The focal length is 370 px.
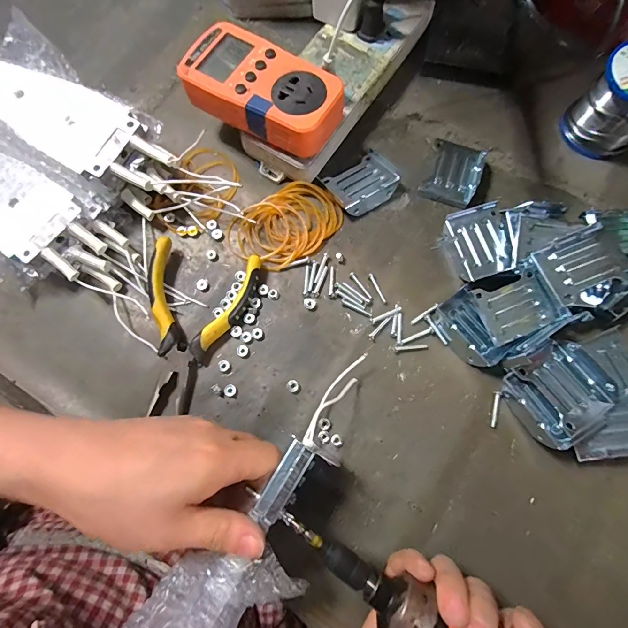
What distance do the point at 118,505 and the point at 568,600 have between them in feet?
0.988

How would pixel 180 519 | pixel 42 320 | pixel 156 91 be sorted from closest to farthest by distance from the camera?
pixel 180 519 → pixel 42 320 → pixel 156 91

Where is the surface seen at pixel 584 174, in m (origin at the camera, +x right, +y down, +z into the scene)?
(0.250, -0.129, 0.338)

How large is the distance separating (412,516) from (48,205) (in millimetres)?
361

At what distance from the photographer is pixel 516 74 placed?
351 mm

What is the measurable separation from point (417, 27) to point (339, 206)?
0.192 metres

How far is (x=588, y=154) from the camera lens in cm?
34.2

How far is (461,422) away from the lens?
280 millimetres

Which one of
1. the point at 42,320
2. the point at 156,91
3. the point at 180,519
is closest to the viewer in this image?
the point at 180,519

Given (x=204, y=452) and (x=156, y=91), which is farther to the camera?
(x=156, y=91)

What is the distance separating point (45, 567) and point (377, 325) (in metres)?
0.288

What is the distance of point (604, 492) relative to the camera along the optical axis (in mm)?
271

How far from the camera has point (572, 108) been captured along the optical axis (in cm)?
34.2

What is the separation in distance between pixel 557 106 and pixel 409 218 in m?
0.189

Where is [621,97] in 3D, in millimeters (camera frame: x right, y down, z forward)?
(245, -172, 291)

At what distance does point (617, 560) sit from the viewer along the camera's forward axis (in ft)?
0.845

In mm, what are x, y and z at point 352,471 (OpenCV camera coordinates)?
(28, 117, 272)

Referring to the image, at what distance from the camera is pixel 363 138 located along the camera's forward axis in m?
0.345

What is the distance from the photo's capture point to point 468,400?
0.284 meters

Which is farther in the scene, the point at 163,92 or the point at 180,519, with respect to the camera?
the point at 163,92

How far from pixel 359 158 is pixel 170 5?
0.280 metres

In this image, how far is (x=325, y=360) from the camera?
0.962ft

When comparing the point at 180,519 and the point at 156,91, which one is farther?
the point at 156,91
